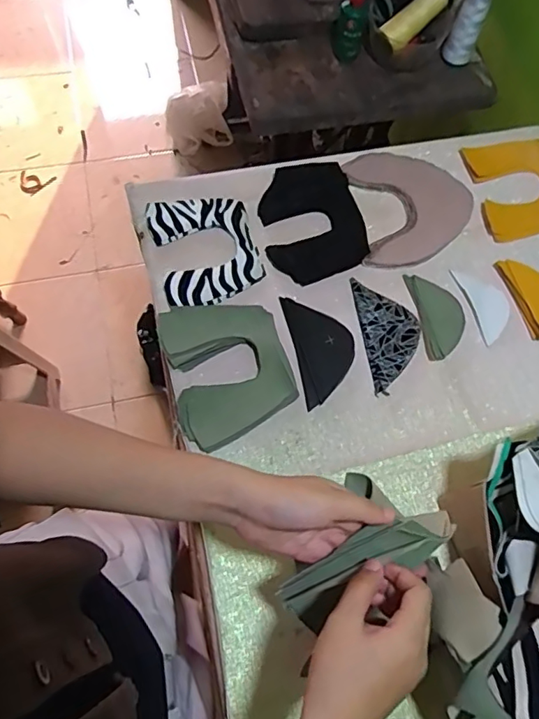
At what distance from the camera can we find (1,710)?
225mm

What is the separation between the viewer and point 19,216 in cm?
154.8

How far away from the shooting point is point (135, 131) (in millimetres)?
1658

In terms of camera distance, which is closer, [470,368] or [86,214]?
[470,368]

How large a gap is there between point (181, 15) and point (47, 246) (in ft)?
3.367

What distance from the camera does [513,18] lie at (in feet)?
2.670

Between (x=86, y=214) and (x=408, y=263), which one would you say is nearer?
(x=408, y=263)

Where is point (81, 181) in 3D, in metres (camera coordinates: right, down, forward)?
(-0.564, -0.532, 1.592)

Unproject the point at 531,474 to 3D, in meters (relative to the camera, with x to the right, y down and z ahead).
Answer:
(0.220, 0.096, 0.439)

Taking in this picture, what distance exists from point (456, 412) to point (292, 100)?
520 mm

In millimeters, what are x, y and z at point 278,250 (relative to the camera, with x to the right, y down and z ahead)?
(12, -140, 682)

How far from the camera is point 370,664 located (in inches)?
12.63

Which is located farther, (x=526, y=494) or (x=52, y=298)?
(x=52, y=298)

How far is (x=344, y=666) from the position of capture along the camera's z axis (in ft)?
1.061

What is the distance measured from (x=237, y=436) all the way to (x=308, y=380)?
107 mm

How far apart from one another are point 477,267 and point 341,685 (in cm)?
53.5

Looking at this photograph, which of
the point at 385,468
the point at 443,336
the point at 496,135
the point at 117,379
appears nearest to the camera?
the point at 385,468

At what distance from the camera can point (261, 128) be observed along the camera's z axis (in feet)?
2.621

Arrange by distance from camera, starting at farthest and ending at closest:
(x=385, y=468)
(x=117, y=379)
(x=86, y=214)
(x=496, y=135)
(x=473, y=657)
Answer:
(x=86, y=214)
(x=117, y=379)
(x=496, y=135)
(x=385, y=468)
(x=473, y=657)

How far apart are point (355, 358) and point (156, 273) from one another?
27.1cm

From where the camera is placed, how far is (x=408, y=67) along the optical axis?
80.0cm

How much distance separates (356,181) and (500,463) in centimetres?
42.6

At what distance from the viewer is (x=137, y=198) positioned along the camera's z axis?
702 millimetres
